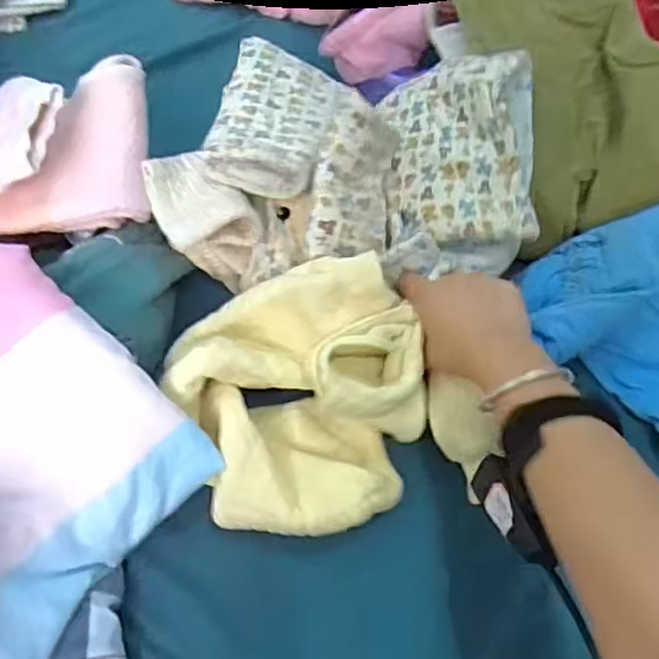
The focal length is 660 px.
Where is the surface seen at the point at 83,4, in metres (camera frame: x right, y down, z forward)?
(-0.353, -0.467, 0.953)

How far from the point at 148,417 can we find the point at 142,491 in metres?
0.051

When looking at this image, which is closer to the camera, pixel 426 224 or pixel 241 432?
pixel 241 432

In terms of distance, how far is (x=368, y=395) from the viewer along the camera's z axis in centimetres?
47.7

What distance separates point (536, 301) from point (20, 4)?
0.827m

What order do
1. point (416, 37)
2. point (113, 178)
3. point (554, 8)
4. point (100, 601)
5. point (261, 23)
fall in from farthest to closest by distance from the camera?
1. point (261, 23)
2. point (416, 37)
3. point (554, 8)
4. point (113, 178)
5. point (100, 601)

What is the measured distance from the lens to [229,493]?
47.7cm

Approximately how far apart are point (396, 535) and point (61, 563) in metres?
0.234

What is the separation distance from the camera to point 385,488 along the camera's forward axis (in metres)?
0.494

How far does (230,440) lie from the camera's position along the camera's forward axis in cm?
48.8

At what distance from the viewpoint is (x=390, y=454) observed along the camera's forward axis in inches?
20.84

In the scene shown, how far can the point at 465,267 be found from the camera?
55.1 centimetres

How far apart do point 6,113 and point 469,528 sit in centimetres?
47.6

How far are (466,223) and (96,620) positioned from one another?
0.400m

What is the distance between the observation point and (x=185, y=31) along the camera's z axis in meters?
0.957

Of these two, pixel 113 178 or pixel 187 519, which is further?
pixel 113 178

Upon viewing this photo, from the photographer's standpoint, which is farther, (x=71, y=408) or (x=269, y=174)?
(x=269, y=174)

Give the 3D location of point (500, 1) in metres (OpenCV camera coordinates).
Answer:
(0.167, -0.320, 0.649)

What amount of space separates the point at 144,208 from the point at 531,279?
1.111 ft

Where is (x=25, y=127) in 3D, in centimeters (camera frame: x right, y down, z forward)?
(-22.7, -15.1, 49.5)

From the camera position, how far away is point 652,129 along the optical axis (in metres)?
0.557

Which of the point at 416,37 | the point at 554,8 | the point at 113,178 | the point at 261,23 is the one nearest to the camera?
the point at 113,178

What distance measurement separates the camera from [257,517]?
1.550 feet
